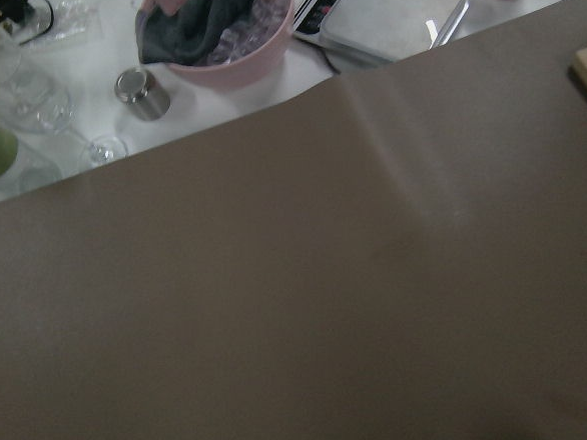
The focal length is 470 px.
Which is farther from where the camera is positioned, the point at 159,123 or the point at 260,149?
the point at 159,123

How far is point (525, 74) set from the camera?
415mm

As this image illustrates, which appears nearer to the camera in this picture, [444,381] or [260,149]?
[444,381]

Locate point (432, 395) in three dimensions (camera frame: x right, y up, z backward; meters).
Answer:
(0.105, -0.133, -0.350)

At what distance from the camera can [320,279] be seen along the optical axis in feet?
1.27

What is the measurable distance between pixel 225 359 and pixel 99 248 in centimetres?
15.5

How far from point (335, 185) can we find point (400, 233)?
7.0 centimetres

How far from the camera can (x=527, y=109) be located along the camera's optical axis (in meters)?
0.41

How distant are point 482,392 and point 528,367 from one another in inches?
1.55

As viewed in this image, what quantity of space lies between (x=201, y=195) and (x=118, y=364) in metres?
0.16

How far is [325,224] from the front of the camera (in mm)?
400

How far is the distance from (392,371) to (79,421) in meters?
0.26

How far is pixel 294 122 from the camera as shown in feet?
1.42

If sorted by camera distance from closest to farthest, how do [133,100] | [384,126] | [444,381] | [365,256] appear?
[444,381] → [365,256] → [384,126] → [133,100]

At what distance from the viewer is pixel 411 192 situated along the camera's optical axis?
0.40 meters

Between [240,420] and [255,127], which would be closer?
[240,420]

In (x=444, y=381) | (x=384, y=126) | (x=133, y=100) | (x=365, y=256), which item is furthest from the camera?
(x=133, y=100)

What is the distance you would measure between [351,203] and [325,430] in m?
0.18

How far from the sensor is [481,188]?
39.1 centimetres

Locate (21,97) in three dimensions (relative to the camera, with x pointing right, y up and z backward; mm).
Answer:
(-286, 129, -492)

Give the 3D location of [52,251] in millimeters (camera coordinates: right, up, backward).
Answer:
(-221, -29, -427)

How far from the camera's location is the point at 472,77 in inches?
16.58

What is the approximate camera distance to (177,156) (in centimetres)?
43.8
